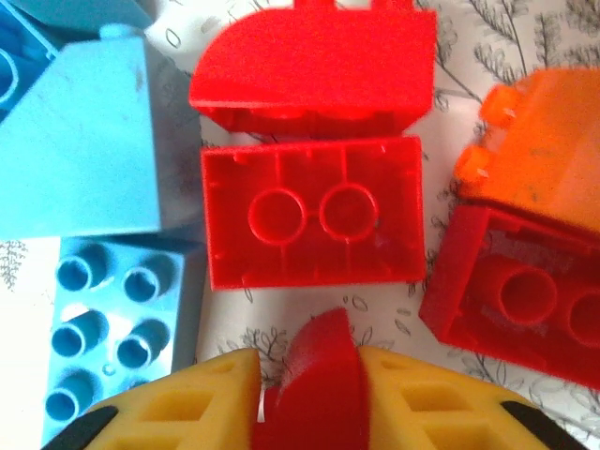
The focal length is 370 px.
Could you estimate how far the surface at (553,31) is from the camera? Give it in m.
0.097 m.
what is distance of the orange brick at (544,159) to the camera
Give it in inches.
3.0 in.
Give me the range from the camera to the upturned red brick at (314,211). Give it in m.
0.082 m.
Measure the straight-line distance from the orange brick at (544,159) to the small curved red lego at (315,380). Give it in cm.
6.7 cm.
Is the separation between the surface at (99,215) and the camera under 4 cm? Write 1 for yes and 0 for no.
0
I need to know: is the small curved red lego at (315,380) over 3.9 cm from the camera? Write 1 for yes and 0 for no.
1
